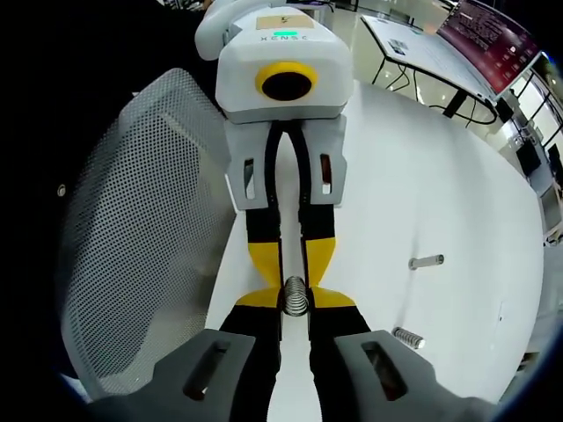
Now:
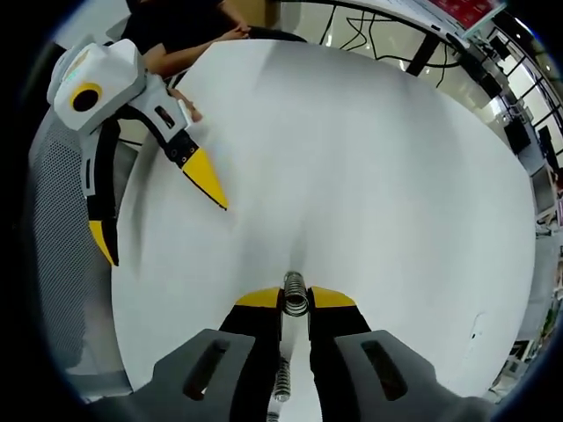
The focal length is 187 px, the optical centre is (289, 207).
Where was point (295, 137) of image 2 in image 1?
[398, 167]
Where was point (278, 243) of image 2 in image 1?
[399, 238]
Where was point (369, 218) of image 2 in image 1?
[441, 223]
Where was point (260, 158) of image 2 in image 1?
[381, 179]
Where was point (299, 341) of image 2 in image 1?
[409, 311]
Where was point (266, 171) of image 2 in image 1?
[386, 189]
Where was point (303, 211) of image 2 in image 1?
[410, 217]
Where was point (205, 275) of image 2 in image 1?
[349, 264]
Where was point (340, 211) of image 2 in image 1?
[428, 218]
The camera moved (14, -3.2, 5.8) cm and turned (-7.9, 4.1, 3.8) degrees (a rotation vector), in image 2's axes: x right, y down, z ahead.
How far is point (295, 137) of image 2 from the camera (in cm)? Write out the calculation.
Same point in image 1: (398, 167)
Lens distortion: too large to triangulate
Depth by eye ≈ 19.5 cm
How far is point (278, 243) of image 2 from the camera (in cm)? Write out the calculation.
Same point in image 1: (399, 238)
Lens distortion: too large to triangulate
Depth by eye ≈ 16.9 cm
